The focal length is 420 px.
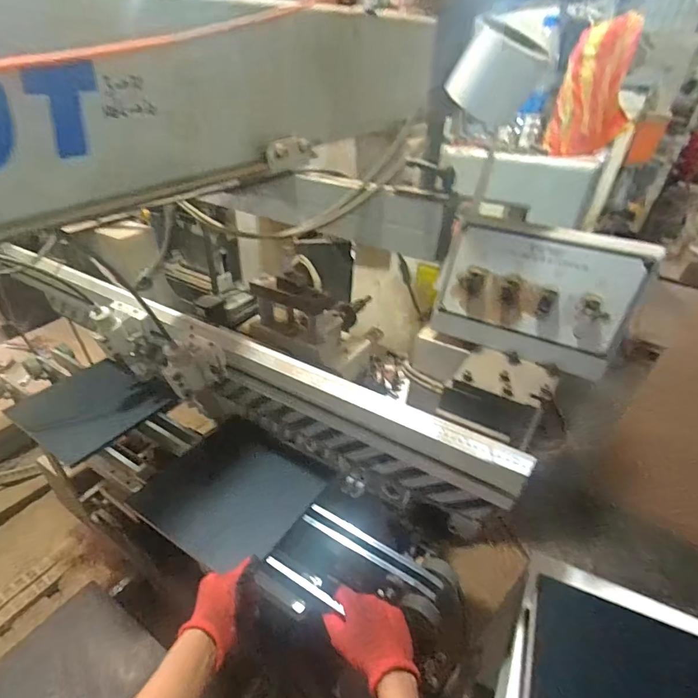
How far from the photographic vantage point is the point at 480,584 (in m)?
1.381

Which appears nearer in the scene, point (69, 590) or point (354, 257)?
point (69, 590)

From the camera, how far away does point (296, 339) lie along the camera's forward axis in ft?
3.357

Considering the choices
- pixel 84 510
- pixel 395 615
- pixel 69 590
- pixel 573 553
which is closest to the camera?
pixel 395 615

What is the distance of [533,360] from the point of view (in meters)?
0.584

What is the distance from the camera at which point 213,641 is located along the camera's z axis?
0.449 metres

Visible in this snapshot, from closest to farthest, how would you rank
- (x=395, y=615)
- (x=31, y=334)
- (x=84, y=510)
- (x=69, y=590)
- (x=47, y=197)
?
1. (x=47, y=197)
2. (x=395, y=615)
3. (x=84, y=510)
4. (x=69, y=590)
5. (x=31, y=334)

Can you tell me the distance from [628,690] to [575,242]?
1.860ft

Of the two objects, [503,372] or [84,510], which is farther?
[84,510]

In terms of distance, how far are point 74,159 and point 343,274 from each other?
4.914 ft

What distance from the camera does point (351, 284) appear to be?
199.2 cm

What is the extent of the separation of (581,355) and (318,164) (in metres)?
0.874

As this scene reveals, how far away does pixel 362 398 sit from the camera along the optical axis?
619 millimetres

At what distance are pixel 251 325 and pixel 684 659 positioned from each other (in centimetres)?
97.3

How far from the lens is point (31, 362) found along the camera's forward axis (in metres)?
1.013

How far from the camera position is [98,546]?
141.3 centimetres

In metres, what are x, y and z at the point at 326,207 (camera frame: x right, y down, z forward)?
(-0.039, -0.218, 0.709)

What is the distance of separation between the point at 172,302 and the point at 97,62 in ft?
2.288

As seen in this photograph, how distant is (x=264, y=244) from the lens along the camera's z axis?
152.4 centimetres

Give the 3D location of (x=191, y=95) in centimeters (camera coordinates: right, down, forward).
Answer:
(-21.2, -32.9, 59.4)

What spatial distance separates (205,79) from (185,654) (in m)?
0.728

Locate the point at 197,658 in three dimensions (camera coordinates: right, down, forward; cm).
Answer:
(-17.4, 35.7, 42.6)

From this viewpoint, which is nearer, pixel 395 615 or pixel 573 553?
pixel 395 615
